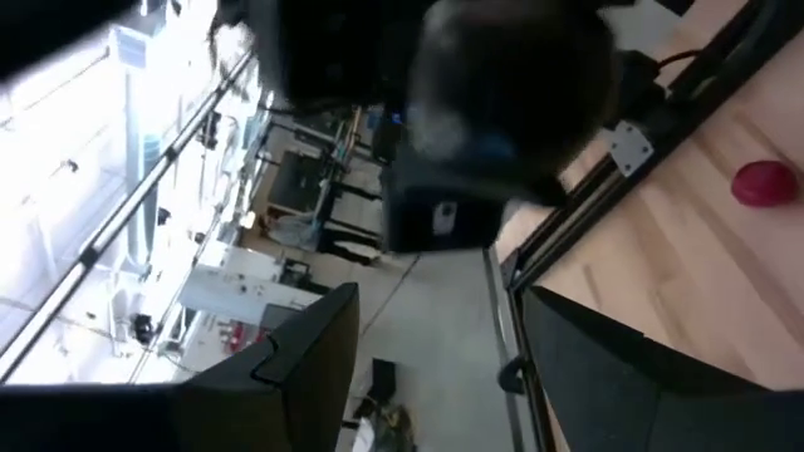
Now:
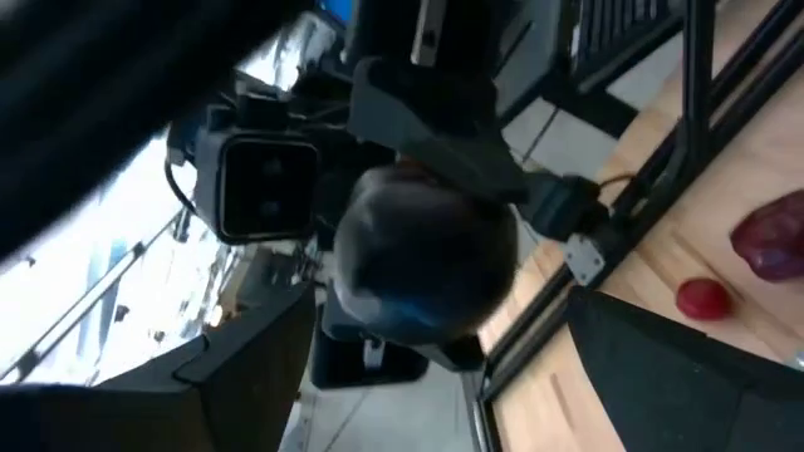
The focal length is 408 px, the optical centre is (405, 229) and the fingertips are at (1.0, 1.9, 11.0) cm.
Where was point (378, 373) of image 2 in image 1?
[448, 239]
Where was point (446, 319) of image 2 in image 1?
[533, 154]
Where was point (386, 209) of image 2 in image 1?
[472, 24]
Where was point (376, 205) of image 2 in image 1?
[457, 24]
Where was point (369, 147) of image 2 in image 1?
out of view
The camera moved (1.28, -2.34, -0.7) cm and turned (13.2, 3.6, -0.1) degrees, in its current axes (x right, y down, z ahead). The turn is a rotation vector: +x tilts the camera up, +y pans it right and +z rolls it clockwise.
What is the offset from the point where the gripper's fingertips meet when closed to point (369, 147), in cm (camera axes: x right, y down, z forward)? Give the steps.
Same point in image 1: out of view, so can't triangulate
Estimated depth ≈ 18.1 cm
Right of the camera = (x - centre x) · depth / focal length = (369 - 405) · 18.1 / 408 = -1.6 cm
Down from the camera = (y - centre y) · depth / focal length = (147 - 229) · 18.1 / 408 = -3.6 cm
From the fingertips = (right, down, depth) - fingertips = (-1.6, -3.6, 18.1) - (1.0, 1.9, 11.0) = (-2.6, -5.5, 7.1) cm
Between the fingers? no
